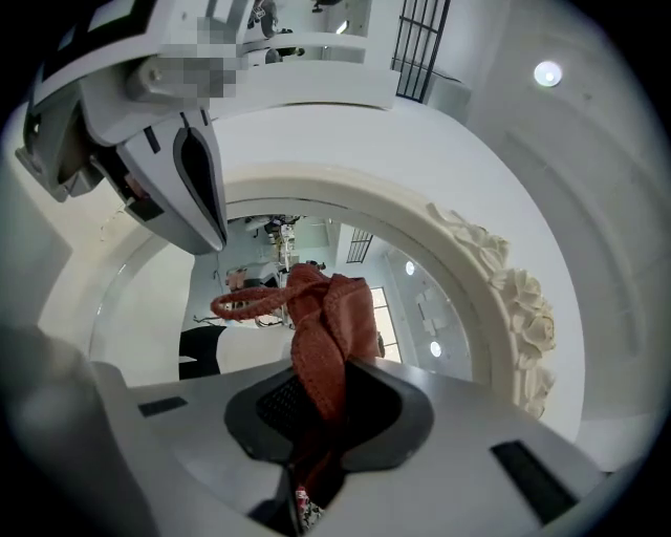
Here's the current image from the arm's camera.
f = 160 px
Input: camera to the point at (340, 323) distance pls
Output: 9.4 cm
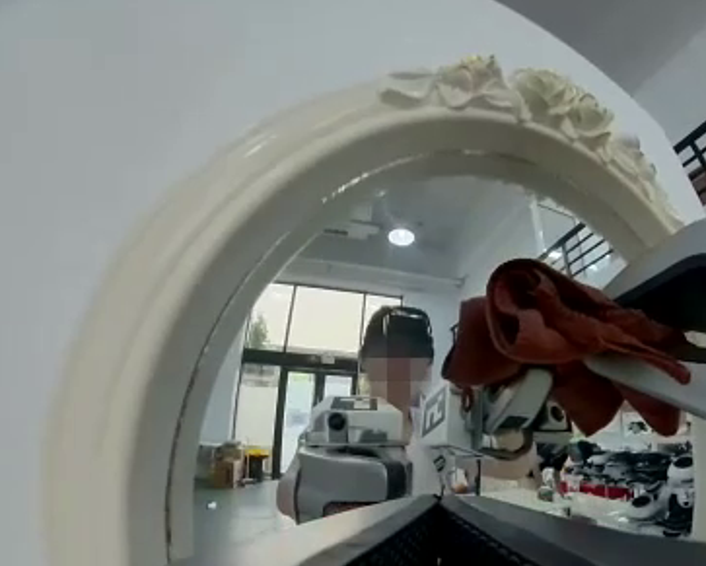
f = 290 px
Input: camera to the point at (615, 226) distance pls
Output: 21.3 cm
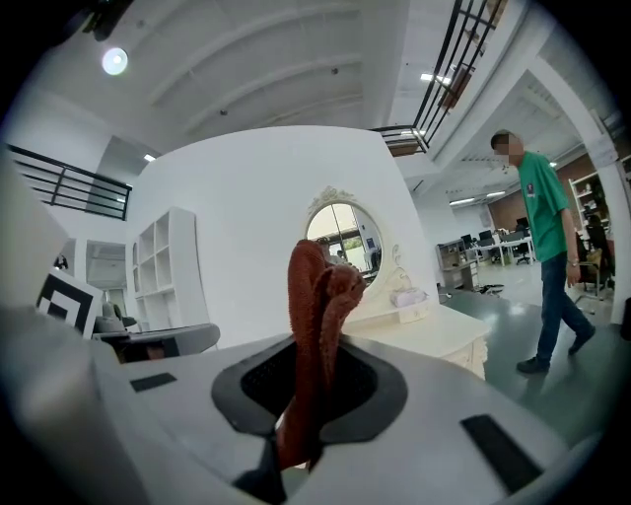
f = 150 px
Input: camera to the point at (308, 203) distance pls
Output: 88.7 cm
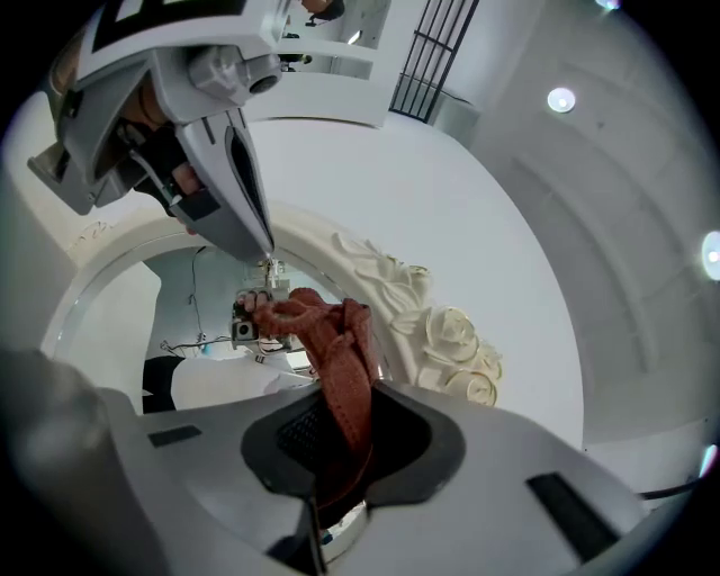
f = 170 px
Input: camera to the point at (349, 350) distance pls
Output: 9.3 cm
